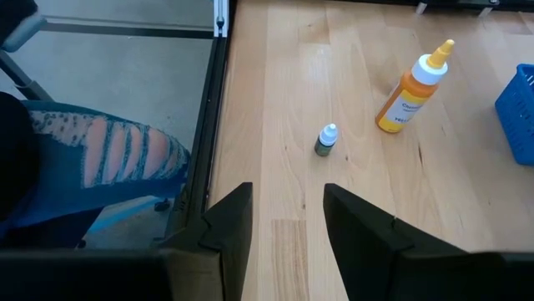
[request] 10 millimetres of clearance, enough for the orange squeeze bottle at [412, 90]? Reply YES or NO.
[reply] NO
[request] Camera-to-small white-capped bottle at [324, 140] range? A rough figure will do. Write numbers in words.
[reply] two hundred eighty-two millimetres
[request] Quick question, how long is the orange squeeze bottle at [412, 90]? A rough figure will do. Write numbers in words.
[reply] one hundred sixteen millimetres
